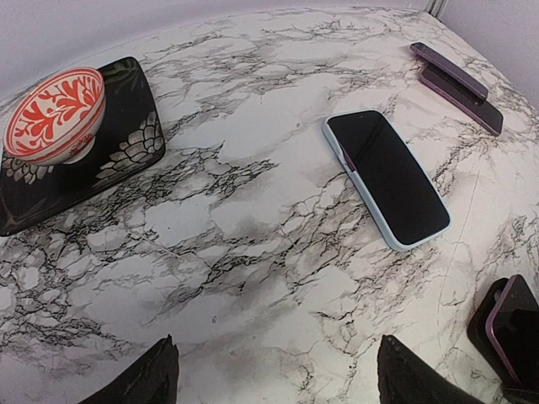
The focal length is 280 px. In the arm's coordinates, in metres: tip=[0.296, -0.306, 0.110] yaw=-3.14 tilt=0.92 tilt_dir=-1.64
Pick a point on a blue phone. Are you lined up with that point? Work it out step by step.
Blue phone: pixel (405, 204)
Where the gripper would land, going straight down: (265, 352)
Error right in the picture ≈ 0.122 m
Error up in the picture ≈ 0.114 m
Picture right, in the arm's axes = (cos(yaw), sin(yaw)) = (cos(-3.14), sin(-3.14)) = (-1.000, -0.002)
Picture up, in the arm's axes = (-sin(yaw), cos(yaw)) = (0.002, -1.000)
Move = error right × picture right + error up × picture up = 0.122 × (-1.000, -0.002) + 0.114 × (0.002, -1.000) = (-0.122, -0.114) m
New position = tip + move = (0.296, -0.306) + (-0.122, -0.114) = (0.174, -0.420) m
Distance to move = √((-0.122)² + (-0.114)²) = 0.167 m
Lined up (within 0.02 m)? 0.167 ≥ 0.02, so no
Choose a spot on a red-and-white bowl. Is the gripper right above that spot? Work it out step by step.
Red-and-white bowl: pixel (51, 130)
Where the gripper would land, going straight down: (265, 352)
Error right in the picture ≈ -0.231 m
Error up in the picture ≈ 0.187 m
Picture right, in the arm's axes = (cos(yaw), sin(yaw)) = (cos(-3.14), sin(-3.14)) = (-1.000, -0.002)
Picture up, in the arm's axes = (-sin(yaw), cos(yaw)) = (0.002, -1.000)
Move = error right × picture right + error up × picture up = -0.231 × (-1.000, -0.002) + 0.187 × (0.002, -1.000) = (0.231, -0.187) m
New position = tip + move = (0.296, -0.306) + (0.231, -0.187) = (0.527, -0.493) m
Distance to move = √(0.231² + (-0.187)²) = 0.297 m
Lined up (within 0.02 m)? 0.297 ≥ 0.02, so no
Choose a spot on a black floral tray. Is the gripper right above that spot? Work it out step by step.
Black floral tray: pixel (36, 193)
Where the gripper would land, going straight down: (265, 352)
Error right in the picture ≈ -0.231 m
Error up in the picture ≈ 0.120 m
Picture right, in the arm's axes = (cos(yaw), sin(yaw)) = (cos(-3.14), sin(-3.14)) = (-1.000, -0.002)
Picture up, in the arm's axes = (-sin(yaw), cos(yaw)) = (0.002, -1.000)
Move = error right × picture right + error up × picture up = -0.231 × (-1.000, -0.002) + 0.120 × (0.002, -1.000) = (0.231, -0.120) m
New position = tip + move = (0.296, -0.306) + (0.231, -0.120) = (0.527, -0.426) m
Distance to move = √(0.231² + (-0.120)²) = 0.260 m
Lined up (within 0.02 m)? 0.260 ≥ 0.02, so no
